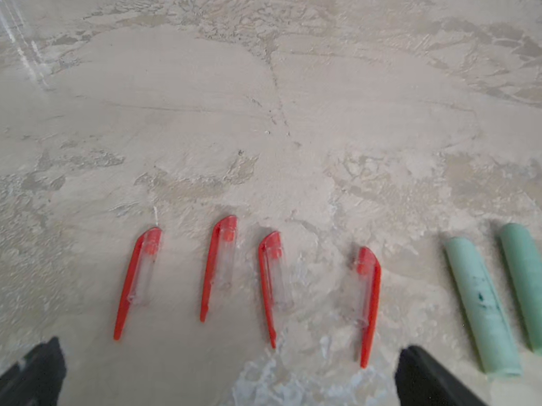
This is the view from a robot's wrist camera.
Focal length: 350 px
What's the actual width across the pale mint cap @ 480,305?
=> 17 mm
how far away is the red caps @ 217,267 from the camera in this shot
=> 174 mm
